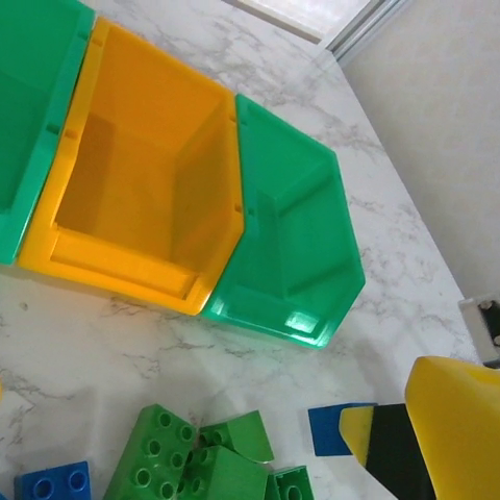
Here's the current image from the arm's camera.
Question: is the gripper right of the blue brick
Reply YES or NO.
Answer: YES

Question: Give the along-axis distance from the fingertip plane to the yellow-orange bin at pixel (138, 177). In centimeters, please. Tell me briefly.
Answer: It's 25.4cm.

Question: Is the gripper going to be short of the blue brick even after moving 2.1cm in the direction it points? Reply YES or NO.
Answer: YES

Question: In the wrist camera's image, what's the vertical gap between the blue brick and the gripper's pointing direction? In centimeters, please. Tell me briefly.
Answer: Move 11.9cm down.

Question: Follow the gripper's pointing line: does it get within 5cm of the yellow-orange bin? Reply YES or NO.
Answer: NO

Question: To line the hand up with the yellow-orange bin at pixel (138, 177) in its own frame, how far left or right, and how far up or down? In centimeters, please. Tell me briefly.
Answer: It's 5.6cm left and 4.3cm down in the gripper's frame.

